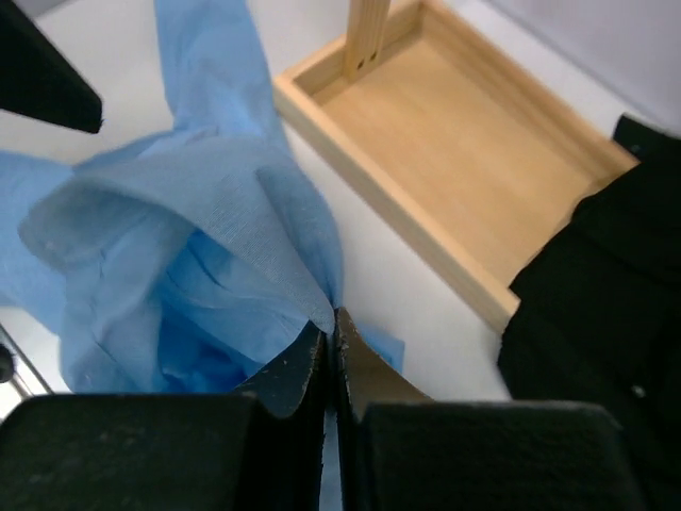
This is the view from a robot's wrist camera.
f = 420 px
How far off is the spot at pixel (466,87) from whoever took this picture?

52.1 cm

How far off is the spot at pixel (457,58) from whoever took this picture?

52.2 cm

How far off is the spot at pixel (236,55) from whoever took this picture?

51.2 cm

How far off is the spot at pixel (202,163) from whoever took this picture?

11.9 cm

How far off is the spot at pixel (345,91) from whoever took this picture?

50.5 cm

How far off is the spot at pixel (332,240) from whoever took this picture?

13.3 cm

